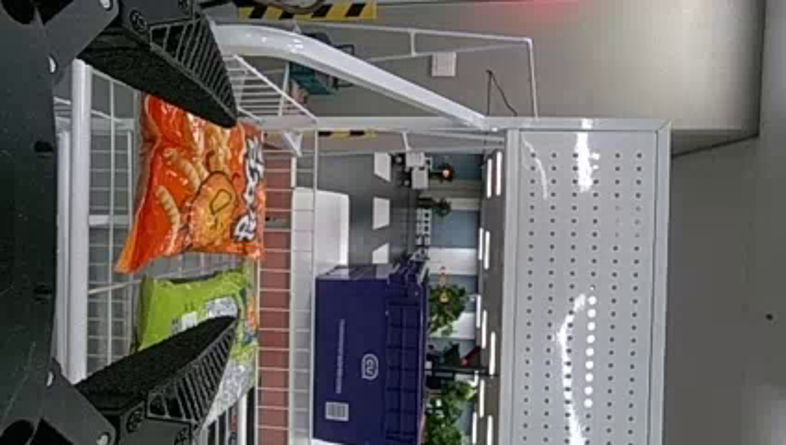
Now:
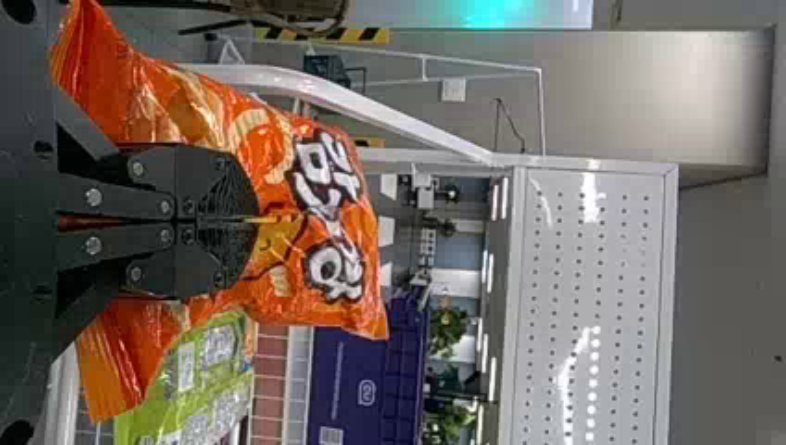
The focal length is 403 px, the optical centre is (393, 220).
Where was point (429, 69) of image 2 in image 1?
[418, 44]
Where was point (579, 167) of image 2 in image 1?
[572, 127]
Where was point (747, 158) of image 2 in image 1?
[739, 120]
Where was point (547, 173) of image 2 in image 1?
[540, 134]
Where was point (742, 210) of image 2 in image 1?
[734, 174]
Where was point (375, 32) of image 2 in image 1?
[361, 8]
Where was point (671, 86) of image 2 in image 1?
[663, 51]
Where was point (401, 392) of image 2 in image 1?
[403, 364]
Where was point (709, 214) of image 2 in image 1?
[701, 179]
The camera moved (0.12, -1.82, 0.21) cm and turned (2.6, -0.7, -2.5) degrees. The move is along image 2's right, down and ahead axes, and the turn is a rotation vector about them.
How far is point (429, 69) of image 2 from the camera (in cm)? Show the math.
In image 1: (418, 44)
Lens distortion: small
Without the rotation = (418, 44) rotated by (-2.6, 0.7, 2.5) degrees = (430, 67)
Disparity in y = 67 - 69 = -2 px, too small to triangulate
Depth ≈ 225.2 cm
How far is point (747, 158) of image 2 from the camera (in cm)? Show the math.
In image 1: (739, 120)
Lens distortion: small
Without the rotation = (739, 120) rotated by (-2.6, 0.7, 2.5) degrees = (748, 153)
Disparity in y = 153 - 158 = -5 px, too small to triangulate
Depth ≈ 193.2 cm
